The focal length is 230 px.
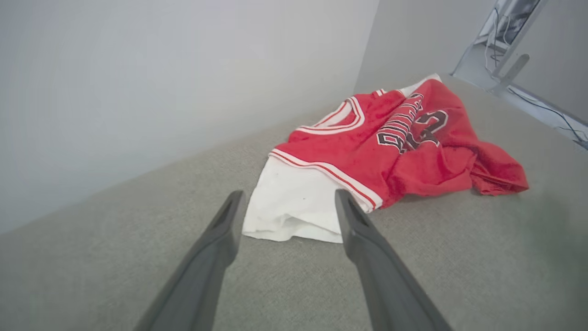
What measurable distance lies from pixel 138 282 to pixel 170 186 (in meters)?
0.118

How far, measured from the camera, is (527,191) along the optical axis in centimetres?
32.5

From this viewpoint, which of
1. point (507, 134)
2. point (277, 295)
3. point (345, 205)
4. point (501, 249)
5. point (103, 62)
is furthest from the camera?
point (507, 134)

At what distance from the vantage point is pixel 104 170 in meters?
0.405

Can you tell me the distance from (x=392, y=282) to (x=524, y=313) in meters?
0.282

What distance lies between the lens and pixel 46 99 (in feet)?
0.980

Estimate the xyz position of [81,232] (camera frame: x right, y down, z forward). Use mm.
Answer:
(-234, 80, 242)

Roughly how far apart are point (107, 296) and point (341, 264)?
0.716ft

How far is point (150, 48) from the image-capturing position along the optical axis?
344 mm

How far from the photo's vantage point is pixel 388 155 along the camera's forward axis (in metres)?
0.286

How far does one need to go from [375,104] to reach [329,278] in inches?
12.73

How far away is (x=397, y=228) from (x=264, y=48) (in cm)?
41.1

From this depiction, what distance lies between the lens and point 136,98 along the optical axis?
0.373 meters

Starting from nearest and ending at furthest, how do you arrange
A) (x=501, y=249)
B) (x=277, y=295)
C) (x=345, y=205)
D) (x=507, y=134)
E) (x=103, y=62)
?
(x=345, y=205), (x=277, y=295), (x=501, y=249), (x=103, y=62), (x=507, y=134)

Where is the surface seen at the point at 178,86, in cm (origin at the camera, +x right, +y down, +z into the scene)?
(-20.5, -13.3, 40.5)

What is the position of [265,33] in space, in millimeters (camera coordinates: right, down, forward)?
(-54, -252, 447)

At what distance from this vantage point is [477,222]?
27.4 centimetres

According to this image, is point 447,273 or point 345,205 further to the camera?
point 447,273

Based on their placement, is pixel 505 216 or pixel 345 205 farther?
pixel 505 216

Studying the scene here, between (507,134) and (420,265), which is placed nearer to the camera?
(420,265)

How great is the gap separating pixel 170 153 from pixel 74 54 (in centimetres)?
22.5

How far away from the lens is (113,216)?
0.847 feet

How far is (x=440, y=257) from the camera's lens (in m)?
0.239
